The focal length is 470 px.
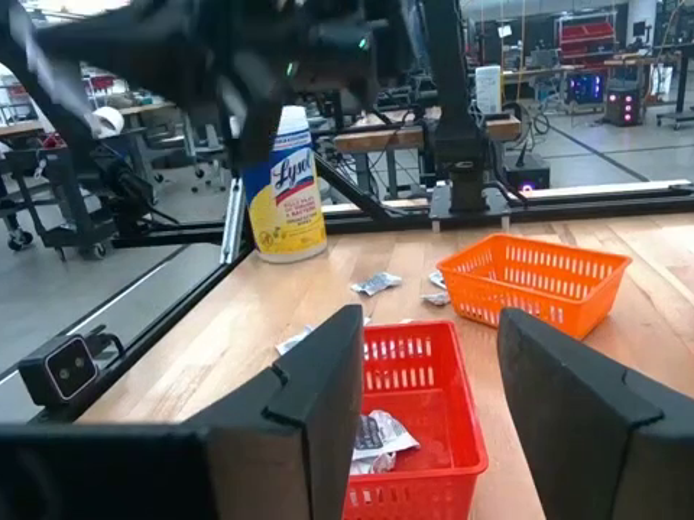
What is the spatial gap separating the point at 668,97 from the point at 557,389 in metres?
5.287

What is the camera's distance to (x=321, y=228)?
780mm

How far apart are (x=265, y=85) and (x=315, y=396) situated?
0.792ft

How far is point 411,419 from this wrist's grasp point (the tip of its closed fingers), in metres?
0.284

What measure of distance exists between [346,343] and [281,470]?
0.034m

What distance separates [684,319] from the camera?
17.71 inches

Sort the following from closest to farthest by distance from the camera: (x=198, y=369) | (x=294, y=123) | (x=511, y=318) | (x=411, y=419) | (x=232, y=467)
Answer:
(x=232, y=467) < (x=511, y=318) < (x=411, y=419) < (x=198, y=369) < (x=294, y=123)

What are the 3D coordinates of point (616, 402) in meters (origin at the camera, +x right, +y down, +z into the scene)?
(0.036, 0.019, 0.059)

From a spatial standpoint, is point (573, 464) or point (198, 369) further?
point (198, 369)

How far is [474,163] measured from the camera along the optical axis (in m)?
0.708

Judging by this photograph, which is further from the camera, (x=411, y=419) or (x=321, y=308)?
(x=321, y=308)

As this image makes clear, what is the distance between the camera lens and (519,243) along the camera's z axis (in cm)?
55.6

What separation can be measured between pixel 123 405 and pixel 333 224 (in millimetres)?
489

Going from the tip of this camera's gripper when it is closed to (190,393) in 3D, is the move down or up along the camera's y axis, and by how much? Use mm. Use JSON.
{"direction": "down", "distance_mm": 109}

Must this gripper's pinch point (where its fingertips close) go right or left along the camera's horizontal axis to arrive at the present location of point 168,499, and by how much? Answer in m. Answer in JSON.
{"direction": "left", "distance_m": 0.033}

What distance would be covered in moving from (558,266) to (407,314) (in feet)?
0.603

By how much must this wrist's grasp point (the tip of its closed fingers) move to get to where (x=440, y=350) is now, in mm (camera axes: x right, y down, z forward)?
(57, 55, 269)

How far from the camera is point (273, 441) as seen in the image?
5.4cm

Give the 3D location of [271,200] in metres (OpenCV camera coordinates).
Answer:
(-0.112, -0.090, 0.714)

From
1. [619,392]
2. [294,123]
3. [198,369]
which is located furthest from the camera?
[294,123]

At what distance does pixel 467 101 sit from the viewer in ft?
2.109

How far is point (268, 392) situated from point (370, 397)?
34.4cm

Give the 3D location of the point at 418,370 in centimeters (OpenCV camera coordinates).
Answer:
(6.1, 9.3, 38.9)

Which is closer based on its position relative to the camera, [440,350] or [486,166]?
[440,350]

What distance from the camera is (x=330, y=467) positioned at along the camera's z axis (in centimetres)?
7.7

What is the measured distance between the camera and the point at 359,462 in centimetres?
32.8

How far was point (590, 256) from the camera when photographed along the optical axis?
491 millimetres
